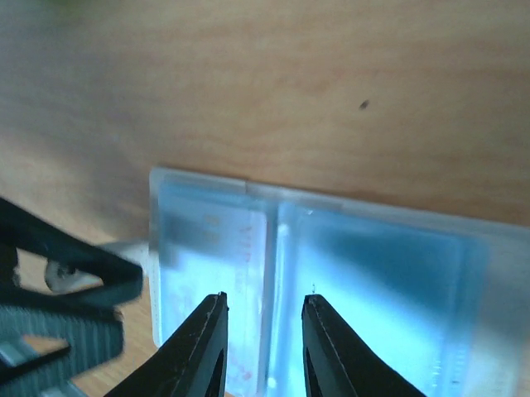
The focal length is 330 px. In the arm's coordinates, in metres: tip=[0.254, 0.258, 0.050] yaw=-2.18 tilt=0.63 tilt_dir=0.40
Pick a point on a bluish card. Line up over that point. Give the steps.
Bluish card: pixel (364, 289)
Going straight down, the gripper lands at: (316, 271)
Offset right in the picture ≈ 0.019 m
Offset up in the picture ≈ -0.004 m
Picture right, in the arm's axes = (cos(yaw), sin(yaw)) = (cos(-2.18), sin(-2.18)) = (-0.572, -0.820)
Picture up, in the arm's axes = (-sin(yaw), cos(yaw)) = (0.820, -0.572)
Move = offset right × picture right + offset up × picture up = 0.019 × (-0.572, -0.820) + (-0.004) × (0.820, -0.572) = (-0.014, -0.013) m
New position = tip + move = (0.254, 0.258) + (-0.014, -0.013) = (0.240, 0.245) m
Length of the move = √((-0.014)² + (-0.013)²) = 0.019 m
Already lined up (within 0.02 m)? 0.019 < 0.02, so yes
